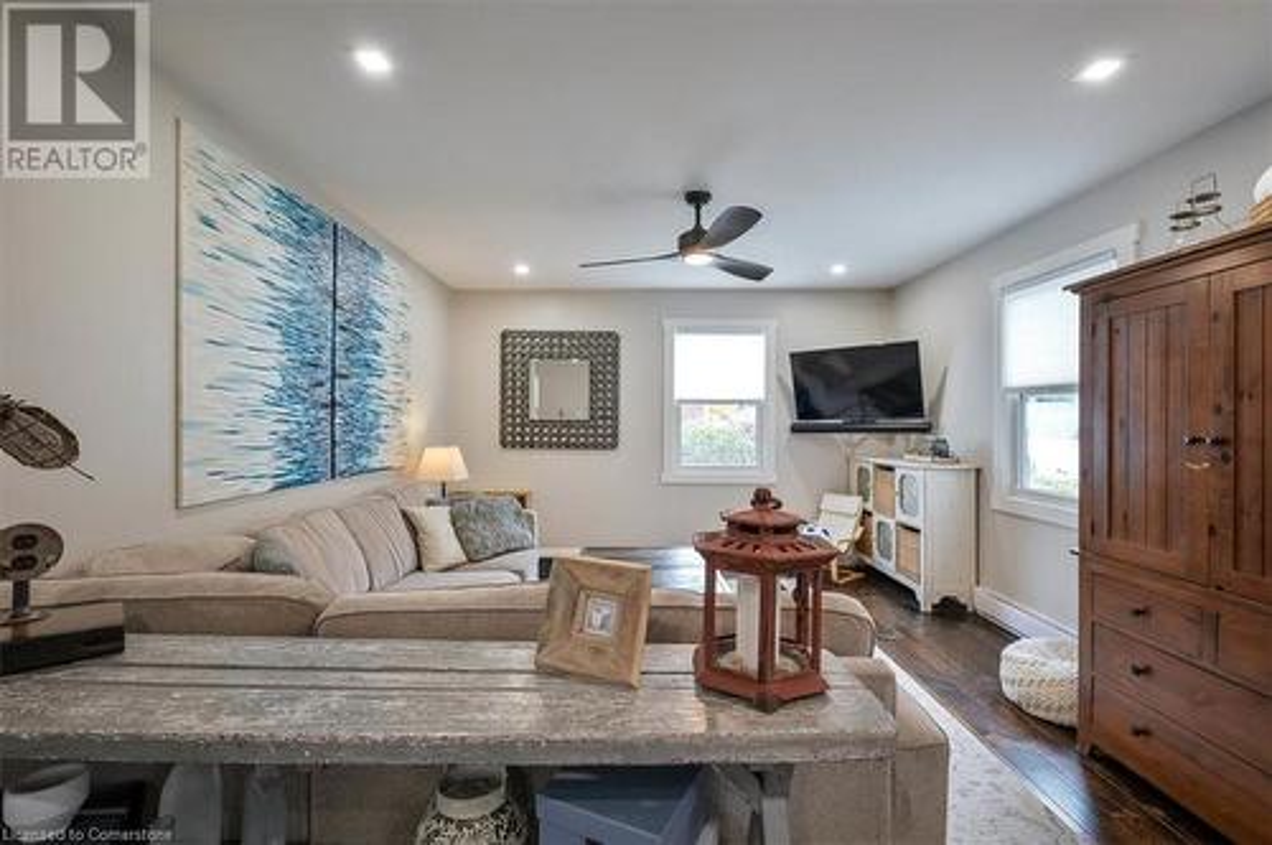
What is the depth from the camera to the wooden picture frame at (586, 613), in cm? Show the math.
Opposite edges: (607, 559), (585, 678)
Real size parallel to the image plane ~ 24.5 cm
Size in pixels = sqrt((607 - 585)**2 + (678 - 559)**2) = 121 px
Focal length ~ 600 px
Distance from the camera = focal length * real size / size in pixels = 600 * 24.5 / 121 = 121.5 cm
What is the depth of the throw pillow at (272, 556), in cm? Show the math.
Opposite edges: (250, 559), (298, 559)
Real size parallel to the image plane ~ 17.9 cm
Size in pixels = 298 - 250 = 48 px
Distance from the camera = focal length * real size / size in pixels = 600 * 17.9 / 48 = 223.8 cm
